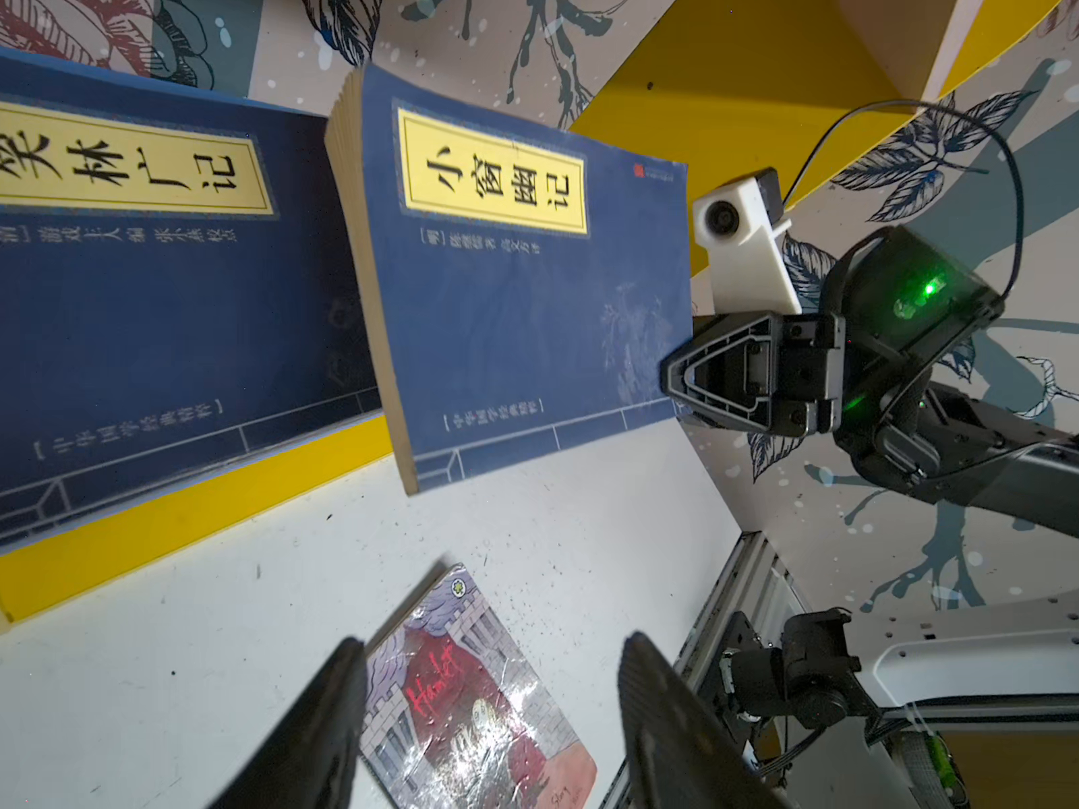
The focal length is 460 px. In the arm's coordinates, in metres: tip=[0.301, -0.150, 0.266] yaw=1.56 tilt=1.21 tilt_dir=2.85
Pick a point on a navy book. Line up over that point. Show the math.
Navy book: at (519, 231)
Going straight down, the gripper lands at: (219, 731)
Error right in the image ≈ 0.011 m
Error up in the image ≈ 0.141 m
Image right, in the arm's axes = (cos(yaw), sin(yaw)) = (cos(1.56), sin(1.56)) = (0.011, 1.000)
Image up, in the arm's axes = (-sin(yaw), cos(yaw)) = (-1.000, 0.011)
Move = error right · image right + error up · image up = 0.011 · (0.011, 1.000) + 0.141 · (-1.000, 0.011) = (-0.141, 0.013) m
New position = tip + move = (0.301, -0.150) + (-0.141, 0.013) = (0.160, -0.137) m
Distance to move = √((-0.141)² + 0.013²) = 0.142 m
Lined up already (within 0.02 m)? 0.142 ≥ 0.02, so no
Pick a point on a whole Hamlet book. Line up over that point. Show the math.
Whole Hamlet book: at (470, 739)
Going straight down, the gripper lands at: (219, 731)
Error right in the image ≈ 0.166 m
Error up in the image ≈ -0.001 m
Image right, in the arm's axes = (cos(yaw), sin(yaw)) = (cos(1.56), sin(1.56)) = (0.011, 1.000)
Image up, in the arm's axes = (-sin(yaw), cos(yaw)) = (-1.000, 0.011)
Move = error right · image right + error up · image up = 0.166 · (0.011, 1.000) + (-0.001) · (-1.000, 0.011) = (0.003, 0.166) m
New position = tip + move = (0.301, -0.150) + (0.003, 0.166) = (0.304, 0.016) m
Distance to move = √(0.003² + 0.166²) = 0.166 m
Lined up already (within 0.02 m)? 0.166 ≥ 0.02, so no
